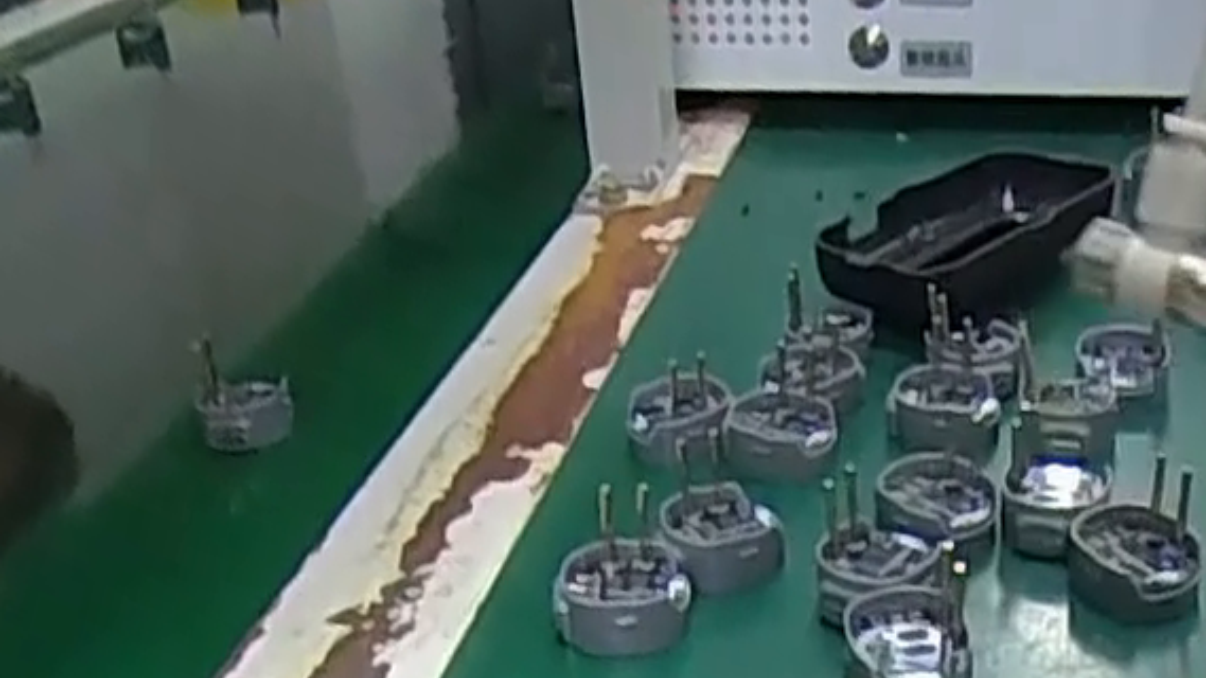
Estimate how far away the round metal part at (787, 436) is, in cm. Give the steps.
Edge pixels: (721, 434), (839, 434)
Real size: about 3.0 cm
Size in pixels = 839 - 721 = 118 px
Focal length: about 1480 px
Distance from the camera = focal length * real size / size in pixels = 1480 * 3.0 / 118 = 37.6 cm
